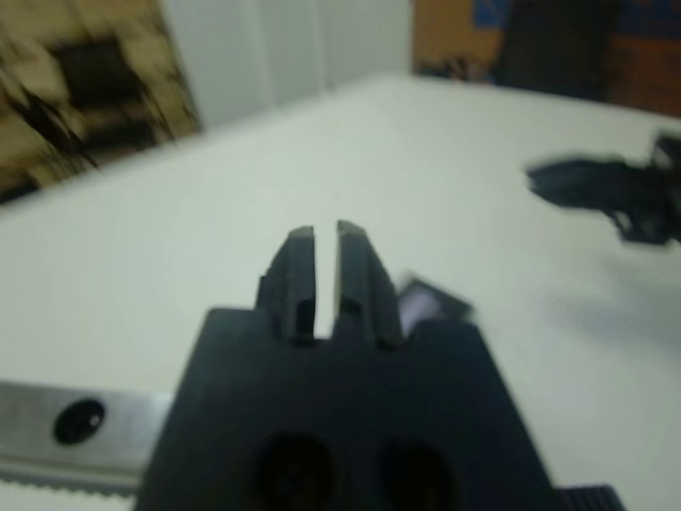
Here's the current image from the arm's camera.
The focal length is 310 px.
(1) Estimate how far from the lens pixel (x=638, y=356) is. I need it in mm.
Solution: That's 206 millimetres.
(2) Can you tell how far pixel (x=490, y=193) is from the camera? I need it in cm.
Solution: Roughly 39 centimetres from the viewpoint.
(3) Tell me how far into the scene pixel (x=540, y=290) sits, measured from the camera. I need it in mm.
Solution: Somewhere near 262 millimetres.
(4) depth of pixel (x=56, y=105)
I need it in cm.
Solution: Depth: 193 centimetres.
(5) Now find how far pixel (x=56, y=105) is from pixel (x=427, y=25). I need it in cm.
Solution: It comes to 229 centimetres.
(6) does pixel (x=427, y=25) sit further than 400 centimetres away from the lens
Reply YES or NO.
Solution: NO
